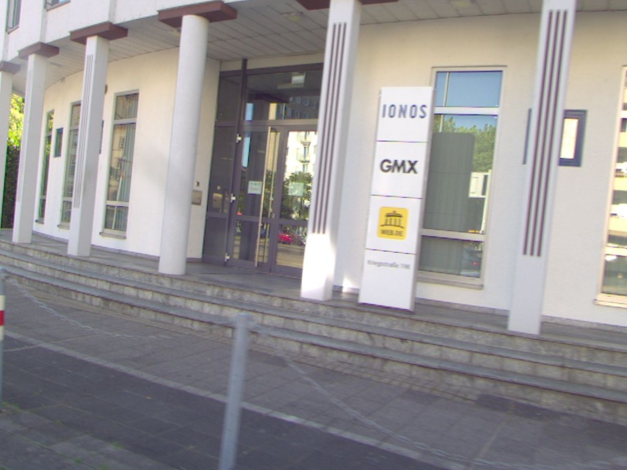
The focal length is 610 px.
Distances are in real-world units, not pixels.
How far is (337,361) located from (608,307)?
11.1 ft

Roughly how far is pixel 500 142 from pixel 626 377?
328 centimetres

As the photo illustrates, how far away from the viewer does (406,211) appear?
686 centimetres

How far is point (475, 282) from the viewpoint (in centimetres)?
786

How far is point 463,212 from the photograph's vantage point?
26.6ft

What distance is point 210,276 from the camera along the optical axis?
9.01 m

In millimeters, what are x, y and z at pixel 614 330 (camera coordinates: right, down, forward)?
(3532, 1082, 7193)

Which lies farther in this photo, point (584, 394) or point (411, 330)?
point (411, 330)

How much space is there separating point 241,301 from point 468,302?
2922mm

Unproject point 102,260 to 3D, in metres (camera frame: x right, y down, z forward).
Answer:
(-3.50, 0.40, 10.05)

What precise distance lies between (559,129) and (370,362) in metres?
2.94

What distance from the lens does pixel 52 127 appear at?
14.6m

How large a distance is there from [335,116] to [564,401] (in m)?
3.85

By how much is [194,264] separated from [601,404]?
7.67 meters

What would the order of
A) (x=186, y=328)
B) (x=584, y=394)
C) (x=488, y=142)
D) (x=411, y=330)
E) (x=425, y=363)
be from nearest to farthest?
(x=584, y=394)
(x=425, y=363)
(x=411, y=330)
(x=186, y=328)
(x=488, y=142)

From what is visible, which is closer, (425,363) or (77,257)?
(425,363)

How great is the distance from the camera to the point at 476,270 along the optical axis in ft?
26.1

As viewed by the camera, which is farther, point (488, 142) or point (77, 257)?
point (77, 257)

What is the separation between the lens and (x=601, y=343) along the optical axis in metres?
6.21

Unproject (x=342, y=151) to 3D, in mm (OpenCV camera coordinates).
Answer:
(341, -951, 7284)

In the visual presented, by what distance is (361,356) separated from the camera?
20.2 ft

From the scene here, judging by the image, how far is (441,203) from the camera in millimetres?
8221

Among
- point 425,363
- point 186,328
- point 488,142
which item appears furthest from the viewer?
point 488,142
